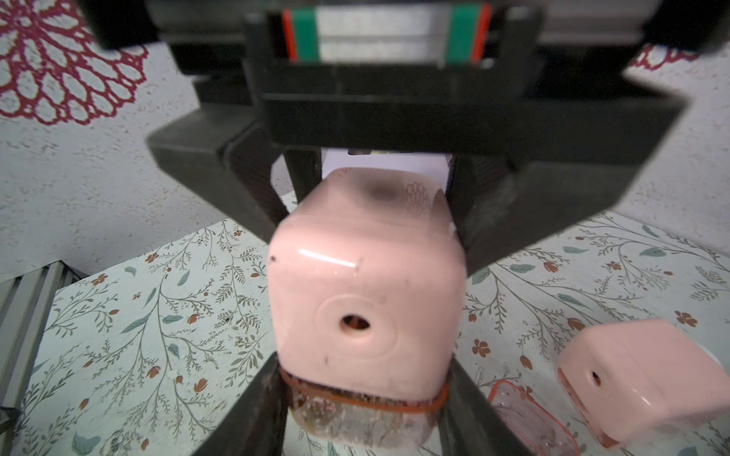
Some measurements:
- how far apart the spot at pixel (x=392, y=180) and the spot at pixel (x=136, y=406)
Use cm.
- Approximately 31.3 centimeters
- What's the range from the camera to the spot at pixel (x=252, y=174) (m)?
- Approximately 0.063 meters
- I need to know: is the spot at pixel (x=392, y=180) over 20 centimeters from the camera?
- No
